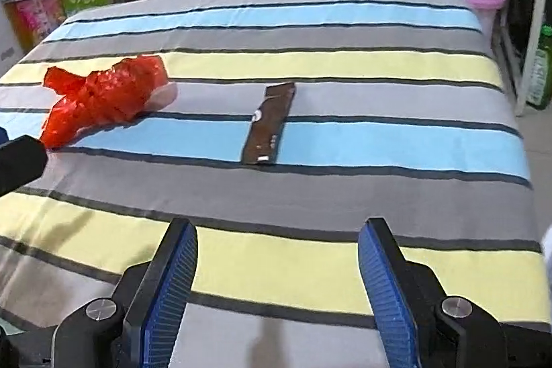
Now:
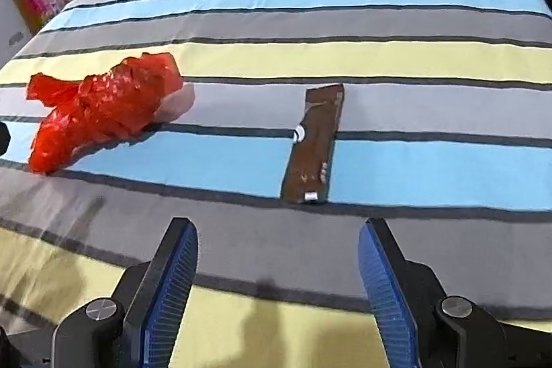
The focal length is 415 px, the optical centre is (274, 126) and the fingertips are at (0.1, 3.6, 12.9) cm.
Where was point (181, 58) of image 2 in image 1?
[168, 63]
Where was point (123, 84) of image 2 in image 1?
[122, 78]
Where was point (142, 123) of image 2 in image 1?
[135, 110]
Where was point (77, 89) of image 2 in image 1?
[85, 81]
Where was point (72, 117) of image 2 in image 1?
[79, 103]
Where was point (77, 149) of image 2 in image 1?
[81, 129]
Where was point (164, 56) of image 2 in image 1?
[155, 58]
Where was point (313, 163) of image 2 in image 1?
[266, 136]
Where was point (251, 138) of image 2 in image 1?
[219, 121]
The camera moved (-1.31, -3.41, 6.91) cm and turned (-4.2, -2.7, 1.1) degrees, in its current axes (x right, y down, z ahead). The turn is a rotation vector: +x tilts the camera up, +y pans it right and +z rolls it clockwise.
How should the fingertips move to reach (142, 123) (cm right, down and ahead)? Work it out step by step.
Same point in image 1: (135, 110)
Lens distortion: small
Corrected for the turn = (135, 110) rotated by (4.2, 2.7, -1.1) degrees = (155, 82)
Disparity in y = 82 − 123 = -41 px
Pixels from centre = 82 − 126 = -44 px
Depth = (focal length × move down − pixels from centre × move ahead) / disparity = (415 × (-3.41) − (-44) × 6.91) / (-41) = (-1415.15 − (-304.04)) / (-41) = -1111.11 / (-41) = 27.1 cm
Right of the camera ≈ -8.9 cm
Down from the camera ≈ -0.2 cm
Offset = (right, down, depth) − fingertips = (-8.9, -0.2, 27.1) − (0.1, 3.6, 12.9) = (-9.0, -3.8, 14.2) cm
Between the fingers? no
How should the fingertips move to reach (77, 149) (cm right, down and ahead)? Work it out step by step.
Same point in image 1: (81, 129)
Lens distortion: noticeable, but triangulation still works here
Corrected for the turn = (81, 129) rotated by (4.2, 2.7, -1.1) degrees = (104, 102)
Disparity in y = 102 − 149 = -47 px
Pixels from centre = 102 − 126 = -24 px
Depth = (focal length × move down − pixels from centre × move ahead) / disparity = (415 × (-3.41) − (-24) × 6.91) / (-47) = (-1415.15 − (-165.84)) / (-47) = -1249.31 / (-47) = 26.6 cm
Right of the camera ≈ -13.7 cm
Down from the camera ≈ 1.6 cm
Offset = (right, down, depth) − fingertips = (-13.7, 1.6, 26.6) − (0.1, 3.6, 12.9) = (-13.8, -2.0, 13.7) cm
Between the fingers? no
